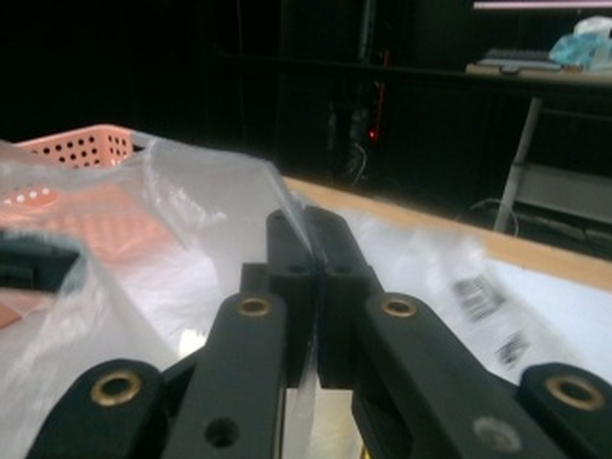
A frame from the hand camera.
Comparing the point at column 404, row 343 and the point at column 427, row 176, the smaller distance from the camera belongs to the point at column 404, row 343.
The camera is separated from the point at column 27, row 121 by 104.8 cm.
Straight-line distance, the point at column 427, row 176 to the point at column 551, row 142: 49.2 cm.
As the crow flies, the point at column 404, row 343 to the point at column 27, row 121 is 128.2 cm.
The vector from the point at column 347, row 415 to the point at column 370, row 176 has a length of 185.0 cm.
